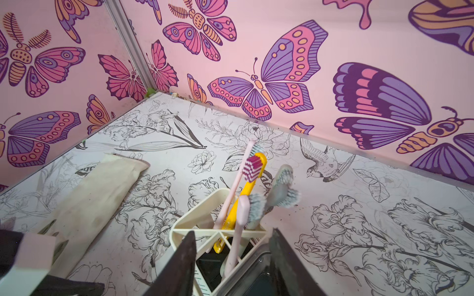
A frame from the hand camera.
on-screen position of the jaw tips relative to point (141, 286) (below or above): above
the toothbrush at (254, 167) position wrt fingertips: right by 2 cm, up by 1 cm, forward by 5 cm
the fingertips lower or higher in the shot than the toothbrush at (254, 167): lower
